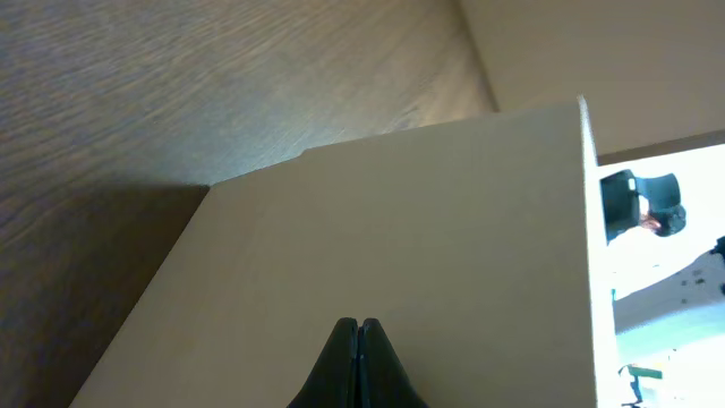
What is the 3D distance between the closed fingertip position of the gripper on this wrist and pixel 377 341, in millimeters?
19

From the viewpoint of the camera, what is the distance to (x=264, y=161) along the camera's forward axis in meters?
0.31

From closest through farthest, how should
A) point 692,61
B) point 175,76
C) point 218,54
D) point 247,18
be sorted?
point 175,76
point 218,54
point 247,18
point 692,61

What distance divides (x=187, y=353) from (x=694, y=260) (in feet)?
1.47

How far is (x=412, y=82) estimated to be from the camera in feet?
1.76

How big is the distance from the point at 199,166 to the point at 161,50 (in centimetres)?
8.3

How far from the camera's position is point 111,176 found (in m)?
0.22

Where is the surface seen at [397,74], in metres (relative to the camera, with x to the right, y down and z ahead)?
(0.044, -0.180, 0.504)

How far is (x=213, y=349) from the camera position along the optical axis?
0.475 feet

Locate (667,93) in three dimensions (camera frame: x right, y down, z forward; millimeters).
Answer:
(637, -235, 764)

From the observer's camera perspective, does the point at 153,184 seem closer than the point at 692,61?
Yes

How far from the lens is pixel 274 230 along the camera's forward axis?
6.87 inches

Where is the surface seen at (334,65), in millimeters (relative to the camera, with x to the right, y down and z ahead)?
(-33, -153, 401)

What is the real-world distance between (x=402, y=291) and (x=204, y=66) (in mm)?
252

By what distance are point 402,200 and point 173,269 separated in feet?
0.52

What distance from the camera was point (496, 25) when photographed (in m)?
0.79

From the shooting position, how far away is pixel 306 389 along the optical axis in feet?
0.20

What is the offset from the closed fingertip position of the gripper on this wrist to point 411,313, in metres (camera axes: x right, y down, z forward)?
(0.014, -0.004, 0.006)

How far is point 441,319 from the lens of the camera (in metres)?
0.10

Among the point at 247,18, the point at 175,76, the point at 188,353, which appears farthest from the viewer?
the point at 247,18

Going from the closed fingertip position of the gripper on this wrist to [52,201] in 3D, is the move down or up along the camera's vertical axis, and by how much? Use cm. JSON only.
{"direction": "up", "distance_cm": 3.6}

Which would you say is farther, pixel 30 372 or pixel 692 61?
pixel 692 61

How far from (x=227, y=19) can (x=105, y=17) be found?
0.09 m

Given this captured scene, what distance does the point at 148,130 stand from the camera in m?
0.24

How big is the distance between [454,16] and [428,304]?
75.7cm

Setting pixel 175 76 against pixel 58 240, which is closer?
pixel 58 240

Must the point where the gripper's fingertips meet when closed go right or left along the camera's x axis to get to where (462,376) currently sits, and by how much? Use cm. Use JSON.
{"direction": "right", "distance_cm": 2.3}
